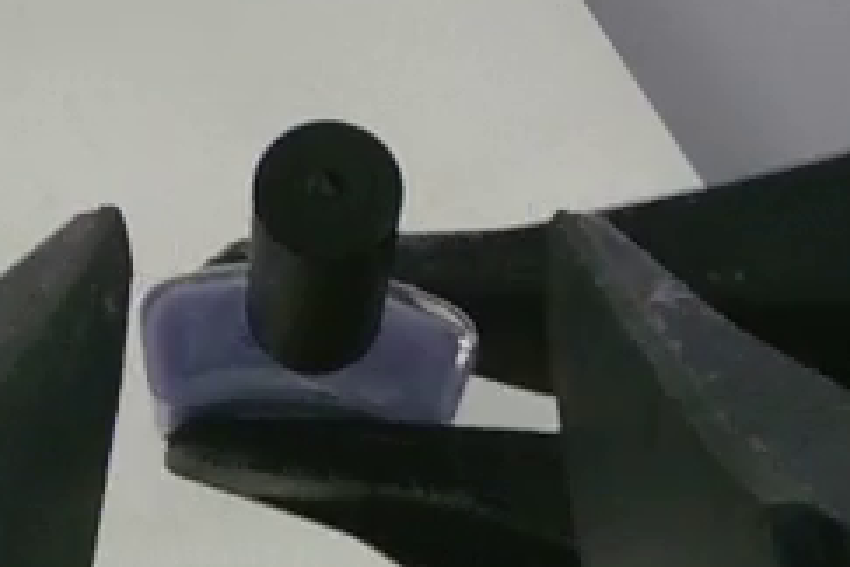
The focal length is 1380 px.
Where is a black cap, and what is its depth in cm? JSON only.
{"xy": [330, 183], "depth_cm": 13.1}
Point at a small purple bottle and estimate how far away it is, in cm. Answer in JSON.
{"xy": [299, 330], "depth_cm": 14.9}
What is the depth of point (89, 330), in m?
0.121
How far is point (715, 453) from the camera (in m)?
0.083
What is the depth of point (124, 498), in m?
0.516
